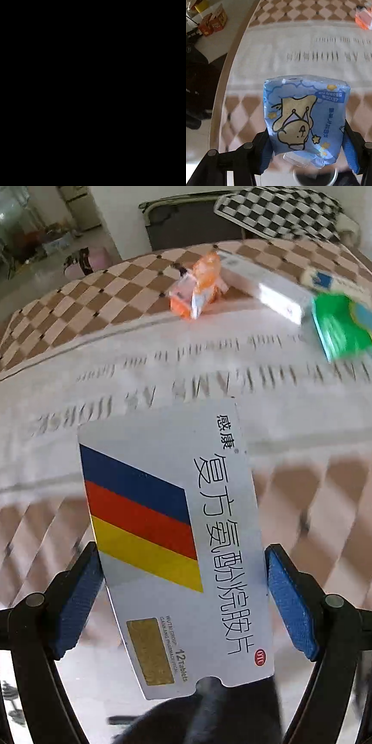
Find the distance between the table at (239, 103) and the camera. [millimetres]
about 338 millimetres
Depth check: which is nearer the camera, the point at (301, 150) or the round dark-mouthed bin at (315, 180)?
the point at (301, 150)
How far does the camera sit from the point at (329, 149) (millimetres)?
about 95 millimetres
